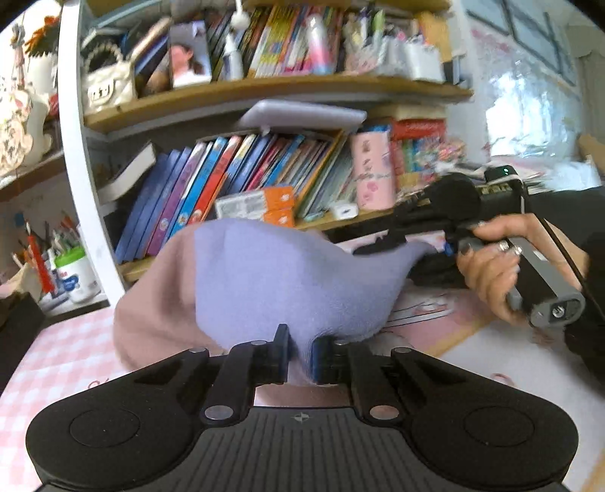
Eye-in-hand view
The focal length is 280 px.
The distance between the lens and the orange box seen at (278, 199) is 52.7 cm.
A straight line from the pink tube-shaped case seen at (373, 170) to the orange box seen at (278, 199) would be 20.6 cm long.
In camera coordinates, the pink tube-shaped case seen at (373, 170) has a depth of 55.2 cm.
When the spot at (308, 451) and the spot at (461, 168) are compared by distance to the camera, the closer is the spot at (308, 451).
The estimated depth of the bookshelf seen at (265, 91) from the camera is 48.7 cm.
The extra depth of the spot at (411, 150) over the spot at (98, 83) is 33.5 cm.
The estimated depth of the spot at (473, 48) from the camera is 53.4 cm.
